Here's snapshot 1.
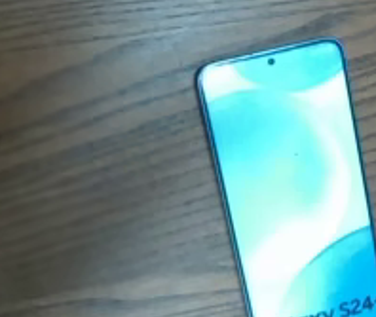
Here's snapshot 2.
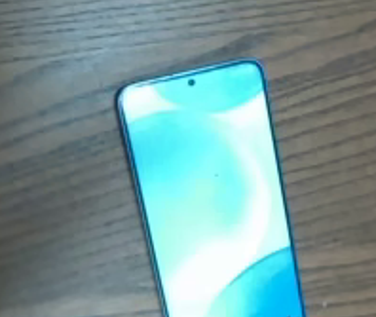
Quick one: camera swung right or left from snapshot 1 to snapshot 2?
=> Right
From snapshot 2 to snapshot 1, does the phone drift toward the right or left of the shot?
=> Right
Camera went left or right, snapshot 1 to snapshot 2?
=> Right
